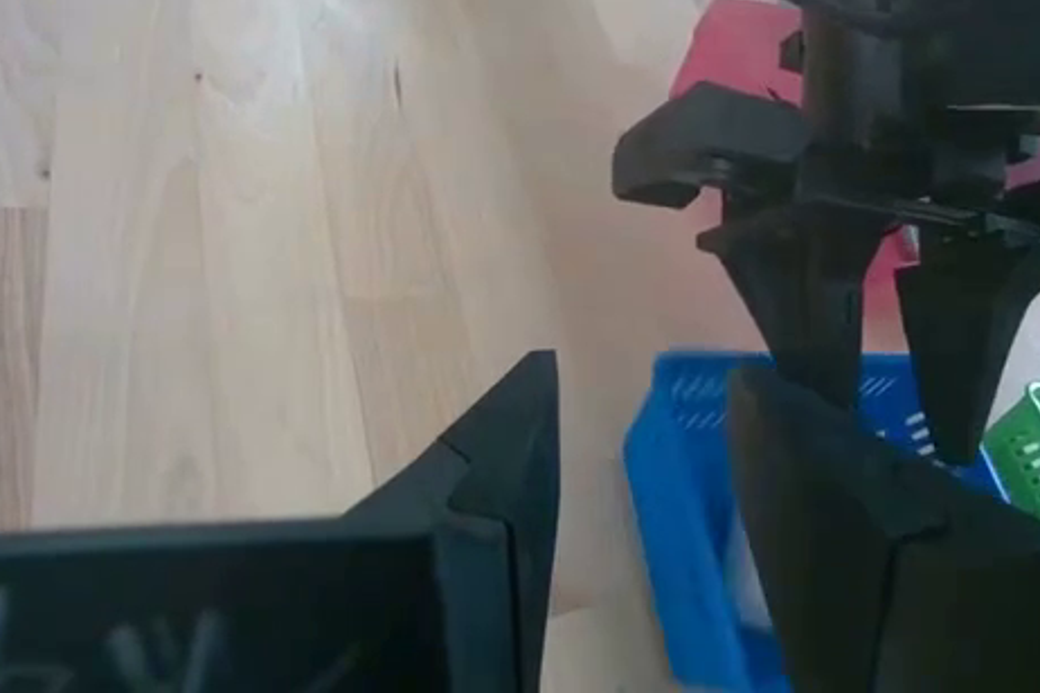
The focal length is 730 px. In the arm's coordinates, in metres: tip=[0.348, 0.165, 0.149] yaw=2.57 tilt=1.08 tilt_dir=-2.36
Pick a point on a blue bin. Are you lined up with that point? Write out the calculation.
Blue bin: pixel (723, 655)
Where the gripper would land, going straight down: (433, 649)
Offset right in the image ≈ 0.073 m
Offset up in the image ≈ -0.006 m
Image right, in the arm's axes = (cos(yaw), sin(yaw)) = (cos(2.57), sin(2.57)) = (-0.841, 0.541)
Image up, in the arm's axes = (-sin(yaw), cos(yaw)) = (-0.541, -0.841)
Move = offset right × image right + offset up × image up = 0.073 × (-0.841, 0.541) + (-0.006) × (-0.541, -0.841) = (-0.058, 0.045) m
Goal = tip + move = (0.348, 0.165) + (-0.058, 0.045) = (0.290, 0.210) m
Distance to move = √((-0.058)² + 0.045²) = 0.073 m
Lined up (within 0.02 m)? 0.073 ≥ 0.02, so no
